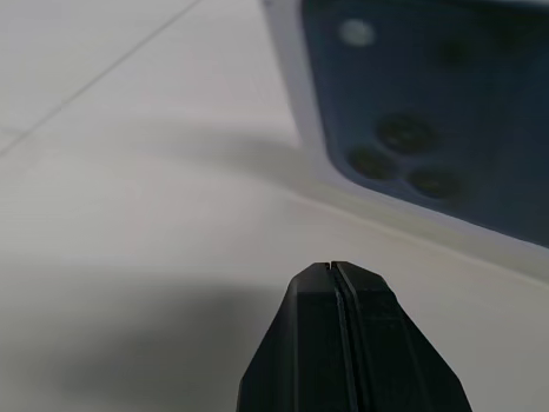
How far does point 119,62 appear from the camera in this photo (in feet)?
0.82

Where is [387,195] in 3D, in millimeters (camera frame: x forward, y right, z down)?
(147, 36, -3)

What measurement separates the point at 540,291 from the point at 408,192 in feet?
0.16

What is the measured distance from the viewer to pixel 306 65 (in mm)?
114

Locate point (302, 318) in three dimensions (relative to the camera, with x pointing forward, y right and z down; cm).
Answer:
(7.1, 0.4, 1.7)

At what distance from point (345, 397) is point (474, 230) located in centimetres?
9.6

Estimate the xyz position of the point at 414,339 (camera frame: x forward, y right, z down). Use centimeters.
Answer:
(6.7, 2.1, 2.0)

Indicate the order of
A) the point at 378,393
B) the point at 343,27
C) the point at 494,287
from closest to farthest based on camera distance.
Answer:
the point at 378,393 < the point at 343,27 < the point at 494,287

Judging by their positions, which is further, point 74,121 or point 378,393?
point 74,121

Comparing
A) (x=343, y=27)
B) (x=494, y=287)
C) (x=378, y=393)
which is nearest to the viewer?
(x=378, y=393)

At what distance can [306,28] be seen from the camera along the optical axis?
10.6cm

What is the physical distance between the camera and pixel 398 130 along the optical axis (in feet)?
0.37

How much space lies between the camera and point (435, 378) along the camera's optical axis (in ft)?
0.20

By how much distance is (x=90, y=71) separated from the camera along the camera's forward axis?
247mm

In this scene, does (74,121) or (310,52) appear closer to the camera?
(310,52)

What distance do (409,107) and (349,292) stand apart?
5.0cm

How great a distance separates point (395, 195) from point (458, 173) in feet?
0.10

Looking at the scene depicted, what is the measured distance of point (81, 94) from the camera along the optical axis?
234mm

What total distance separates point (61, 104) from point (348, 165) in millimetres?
158

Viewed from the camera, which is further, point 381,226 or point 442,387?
point 381,226

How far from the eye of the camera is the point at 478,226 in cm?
13.3

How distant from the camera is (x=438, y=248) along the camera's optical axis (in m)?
0.14
